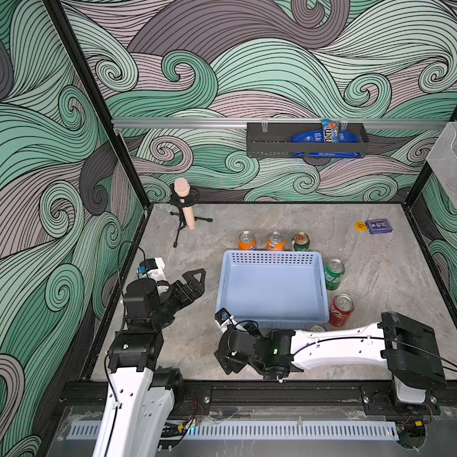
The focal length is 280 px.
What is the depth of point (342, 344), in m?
0.48
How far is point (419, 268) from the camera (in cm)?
102.4
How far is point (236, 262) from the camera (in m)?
1.02
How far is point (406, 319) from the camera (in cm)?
46.9
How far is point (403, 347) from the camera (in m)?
0.49
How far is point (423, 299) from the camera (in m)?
0.94
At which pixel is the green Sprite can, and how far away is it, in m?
(334, 271), 0.890 m
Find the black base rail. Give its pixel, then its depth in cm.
(308, 398), 76.2 cm
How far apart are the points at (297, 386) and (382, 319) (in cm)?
44.4
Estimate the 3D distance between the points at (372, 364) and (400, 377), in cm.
4.4
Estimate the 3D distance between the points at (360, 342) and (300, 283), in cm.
51.9
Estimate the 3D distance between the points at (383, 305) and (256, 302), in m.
0.43
